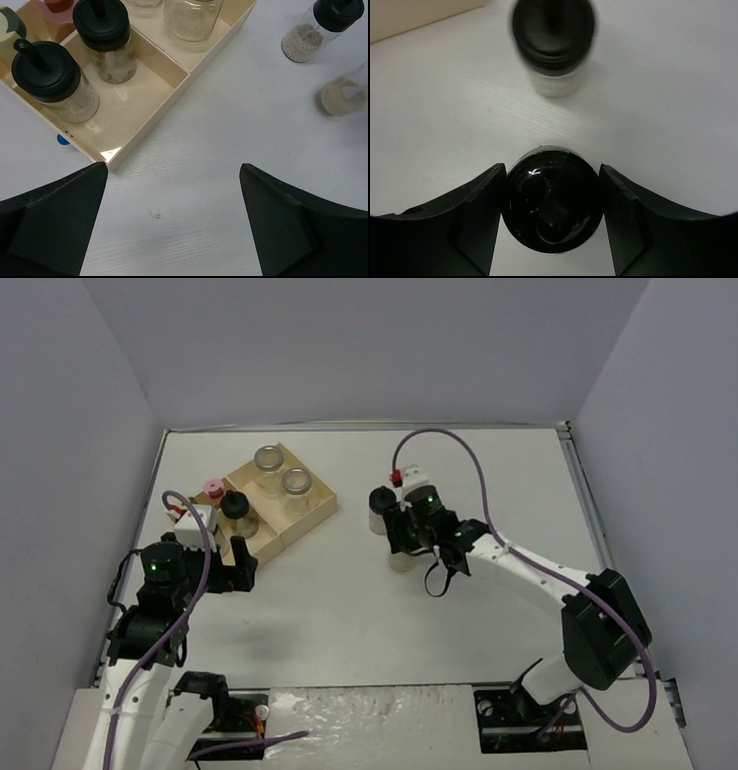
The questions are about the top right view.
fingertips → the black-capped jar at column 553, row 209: 45 mm.
